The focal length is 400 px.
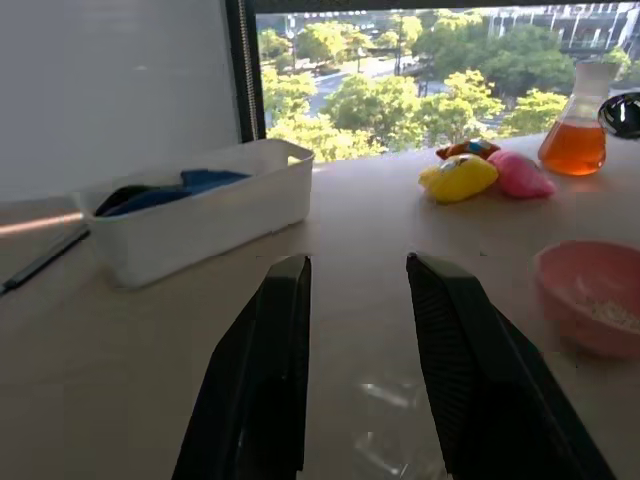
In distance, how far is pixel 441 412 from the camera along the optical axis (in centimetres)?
7.5

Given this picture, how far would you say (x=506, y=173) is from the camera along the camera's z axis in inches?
18.48

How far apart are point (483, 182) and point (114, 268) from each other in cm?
39.6

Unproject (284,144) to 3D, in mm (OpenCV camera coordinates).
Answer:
(-45, -113, 467)

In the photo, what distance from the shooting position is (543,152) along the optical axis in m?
0.550

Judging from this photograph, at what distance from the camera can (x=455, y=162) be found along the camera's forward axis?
46.3 cm

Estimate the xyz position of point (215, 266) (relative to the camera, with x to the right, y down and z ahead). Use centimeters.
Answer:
(-9.7, 2.3, 35.7)

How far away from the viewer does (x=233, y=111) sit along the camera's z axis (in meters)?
0.710

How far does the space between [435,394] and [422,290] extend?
0.84 inches

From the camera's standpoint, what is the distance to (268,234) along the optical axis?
1.333 feet

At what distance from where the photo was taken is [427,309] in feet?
0.273

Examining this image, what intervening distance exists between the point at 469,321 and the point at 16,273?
1.359ft

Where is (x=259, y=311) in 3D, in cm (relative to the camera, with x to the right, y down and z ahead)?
(-1.1, 1.3, 7.2)

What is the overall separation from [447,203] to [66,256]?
406 mm

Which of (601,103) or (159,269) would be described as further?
(601,103)

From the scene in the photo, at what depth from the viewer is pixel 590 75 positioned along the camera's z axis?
0.502 metres

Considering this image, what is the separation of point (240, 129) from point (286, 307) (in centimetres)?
68.8

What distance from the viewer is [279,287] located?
0.077 meters

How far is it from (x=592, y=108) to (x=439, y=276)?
0.573 metres
